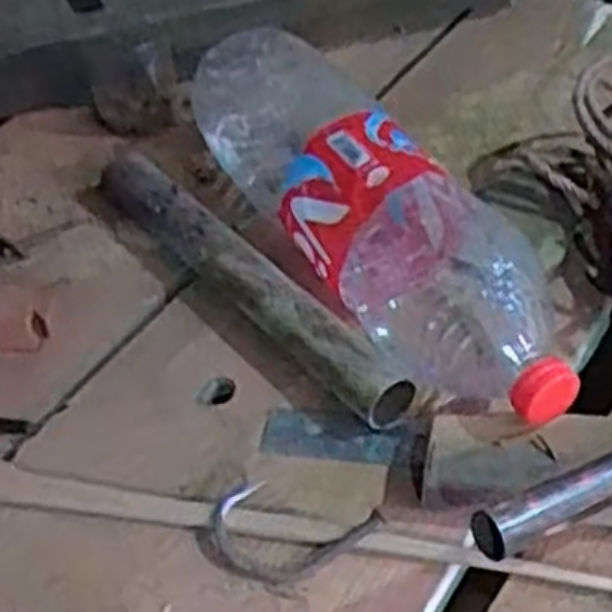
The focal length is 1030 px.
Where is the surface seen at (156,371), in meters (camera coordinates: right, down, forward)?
(-0.078, 0.035, 0.552)

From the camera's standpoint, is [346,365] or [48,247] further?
[48,247]

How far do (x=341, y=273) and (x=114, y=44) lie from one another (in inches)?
10.39

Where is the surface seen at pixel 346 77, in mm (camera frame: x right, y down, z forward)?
(30, -162, 741)

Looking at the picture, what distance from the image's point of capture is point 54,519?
48.2 cm

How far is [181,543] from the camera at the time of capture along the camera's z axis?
0.463 meters

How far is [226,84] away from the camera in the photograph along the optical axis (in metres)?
0.651

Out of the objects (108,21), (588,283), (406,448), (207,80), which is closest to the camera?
(406,448)

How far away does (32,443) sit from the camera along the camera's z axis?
51.6cm

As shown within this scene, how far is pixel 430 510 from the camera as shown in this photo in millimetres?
460

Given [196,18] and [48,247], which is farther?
[196,18]

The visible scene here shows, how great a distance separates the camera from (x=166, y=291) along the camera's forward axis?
59.4 centimetres

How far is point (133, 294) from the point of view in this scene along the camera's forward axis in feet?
1.935

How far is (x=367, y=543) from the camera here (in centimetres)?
45.2

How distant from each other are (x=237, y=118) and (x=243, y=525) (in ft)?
0.971

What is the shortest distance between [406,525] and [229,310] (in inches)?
7.01

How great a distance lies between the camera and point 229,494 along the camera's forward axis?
47.3cm

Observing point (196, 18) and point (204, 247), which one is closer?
point (204, 247)

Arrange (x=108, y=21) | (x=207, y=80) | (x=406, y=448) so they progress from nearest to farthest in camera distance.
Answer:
(x=406, y=448)
(x=207, y=80)
(x=108, y=21)

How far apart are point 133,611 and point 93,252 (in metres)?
0.250

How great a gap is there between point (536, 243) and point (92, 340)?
0.818ft

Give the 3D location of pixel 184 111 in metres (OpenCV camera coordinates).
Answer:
(-0.080, -0.131, 0.717)

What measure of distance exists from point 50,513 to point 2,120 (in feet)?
1.132
